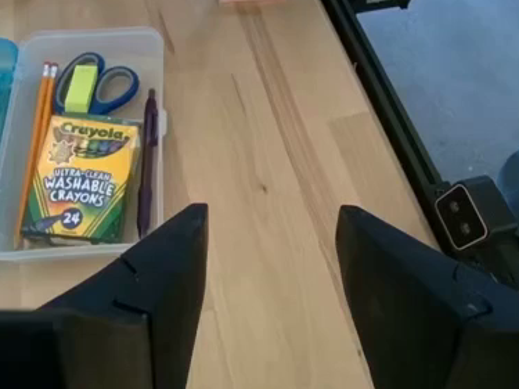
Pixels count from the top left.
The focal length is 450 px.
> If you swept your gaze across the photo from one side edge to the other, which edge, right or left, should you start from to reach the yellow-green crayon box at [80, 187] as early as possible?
left
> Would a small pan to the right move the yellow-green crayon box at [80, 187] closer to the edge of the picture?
yes
